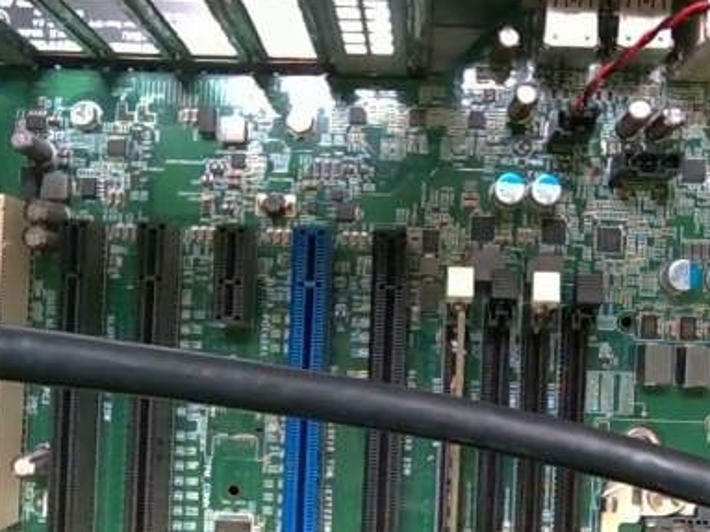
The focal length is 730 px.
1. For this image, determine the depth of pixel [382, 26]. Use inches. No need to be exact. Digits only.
7
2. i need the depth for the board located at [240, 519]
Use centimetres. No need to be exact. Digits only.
19
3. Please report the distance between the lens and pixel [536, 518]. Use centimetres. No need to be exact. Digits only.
18
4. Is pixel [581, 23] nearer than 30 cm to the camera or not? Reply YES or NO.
YES
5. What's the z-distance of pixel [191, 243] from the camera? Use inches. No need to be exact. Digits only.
8
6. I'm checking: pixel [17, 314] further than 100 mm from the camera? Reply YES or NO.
YES
